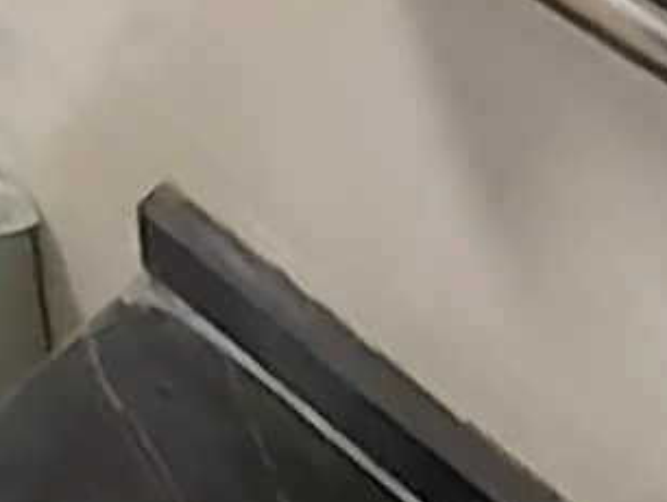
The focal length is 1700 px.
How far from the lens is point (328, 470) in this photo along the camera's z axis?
614 mm

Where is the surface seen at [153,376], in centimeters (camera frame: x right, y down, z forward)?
(-6.7, 4.6, 63.2)

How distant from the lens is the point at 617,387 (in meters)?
0.543

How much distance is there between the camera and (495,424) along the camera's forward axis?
569mm

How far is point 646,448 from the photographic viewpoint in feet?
1.771

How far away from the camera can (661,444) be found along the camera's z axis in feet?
1.759

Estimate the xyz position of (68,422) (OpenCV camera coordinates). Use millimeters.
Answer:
(-97, 63, 625)

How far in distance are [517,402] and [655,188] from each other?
8.5 centimetres

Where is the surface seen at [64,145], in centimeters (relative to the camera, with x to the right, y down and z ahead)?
(-12.2, -4.8, 76.8)

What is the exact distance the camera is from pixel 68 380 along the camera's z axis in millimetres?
633

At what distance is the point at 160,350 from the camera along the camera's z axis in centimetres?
63.4

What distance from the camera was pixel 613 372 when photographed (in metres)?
0.543

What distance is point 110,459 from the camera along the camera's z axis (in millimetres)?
620
